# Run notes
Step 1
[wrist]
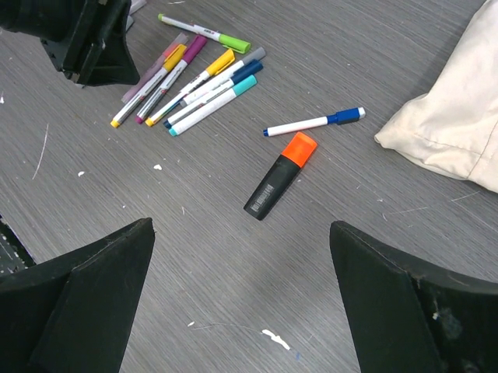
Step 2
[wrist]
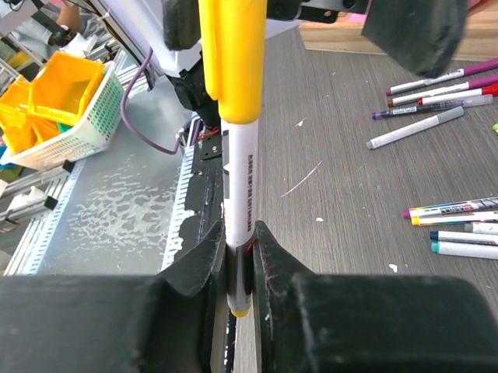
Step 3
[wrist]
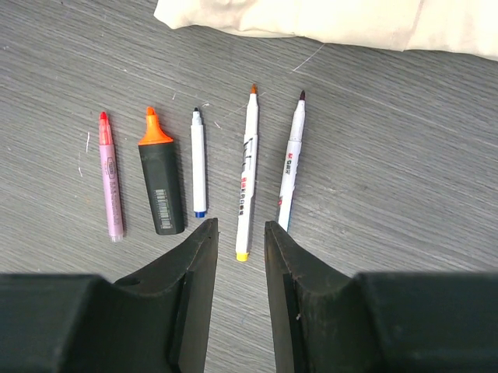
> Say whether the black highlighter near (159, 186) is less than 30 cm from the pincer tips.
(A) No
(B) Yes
(B)
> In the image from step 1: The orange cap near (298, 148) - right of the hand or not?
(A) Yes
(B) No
(A)
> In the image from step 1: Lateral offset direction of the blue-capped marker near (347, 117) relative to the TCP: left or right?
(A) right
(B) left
(A)
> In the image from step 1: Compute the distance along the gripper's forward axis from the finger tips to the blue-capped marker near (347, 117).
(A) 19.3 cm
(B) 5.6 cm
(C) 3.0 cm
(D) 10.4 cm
(A)
